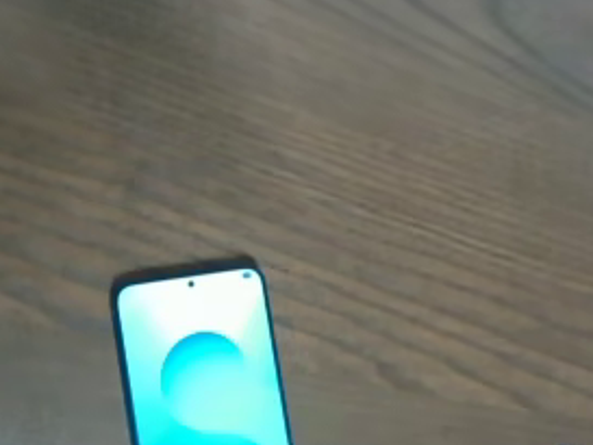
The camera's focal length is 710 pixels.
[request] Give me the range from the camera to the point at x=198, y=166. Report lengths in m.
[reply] I'd estimate 0.346 meters.
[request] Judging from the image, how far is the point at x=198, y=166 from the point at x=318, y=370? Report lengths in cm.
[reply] Best guess: 11.8 centimeters.
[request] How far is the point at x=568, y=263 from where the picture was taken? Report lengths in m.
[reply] 0.450 meters from the camera.
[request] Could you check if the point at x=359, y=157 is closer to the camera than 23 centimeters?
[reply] no
